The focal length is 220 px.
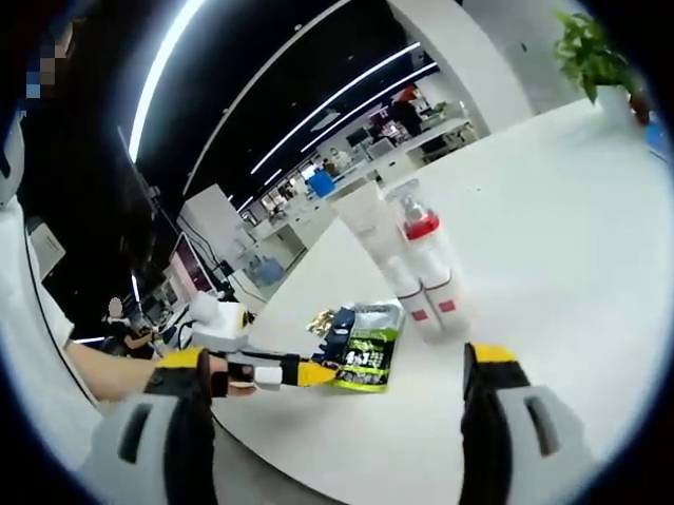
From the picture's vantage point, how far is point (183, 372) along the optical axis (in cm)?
6.8

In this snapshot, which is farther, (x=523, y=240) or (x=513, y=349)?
(x=523, y=240)

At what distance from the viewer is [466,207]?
423mm

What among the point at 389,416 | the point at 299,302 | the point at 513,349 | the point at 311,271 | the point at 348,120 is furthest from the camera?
the point at 348,120

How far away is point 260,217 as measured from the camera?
5220 millimetres

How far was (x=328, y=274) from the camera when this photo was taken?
2.002ft

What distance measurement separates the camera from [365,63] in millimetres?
3021

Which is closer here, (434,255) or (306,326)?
(434,255)

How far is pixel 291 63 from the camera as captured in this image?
2.295 meters

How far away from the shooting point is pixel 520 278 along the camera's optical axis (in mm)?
202

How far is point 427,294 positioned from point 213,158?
15.077 ft

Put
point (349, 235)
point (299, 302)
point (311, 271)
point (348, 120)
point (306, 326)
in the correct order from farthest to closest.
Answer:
point (348, 120), point (349, 235), point (311, 271), point (299, 302), point (306, 326)

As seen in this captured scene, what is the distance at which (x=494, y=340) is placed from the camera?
0.569ft

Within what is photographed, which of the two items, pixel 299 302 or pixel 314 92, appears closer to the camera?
pixel 299 302

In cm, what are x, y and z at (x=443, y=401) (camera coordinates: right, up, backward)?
(10.2, -14.2, -15.8)

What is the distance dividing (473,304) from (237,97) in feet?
10.932

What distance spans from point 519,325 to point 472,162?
66.1 cm

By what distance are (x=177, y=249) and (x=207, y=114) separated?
2.786 m

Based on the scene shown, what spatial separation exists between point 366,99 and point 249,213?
4121 mm

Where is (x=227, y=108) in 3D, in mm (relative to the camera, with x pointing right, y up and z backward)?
(-1597, 2106, -2429)

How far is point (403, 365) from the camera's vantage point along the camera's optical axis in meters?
0.228

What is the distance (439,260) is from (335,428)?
8.58 inches

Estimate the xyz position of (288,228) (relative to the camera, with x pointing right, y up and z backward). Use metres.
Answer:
(-0.868, 0.435, -3.889)
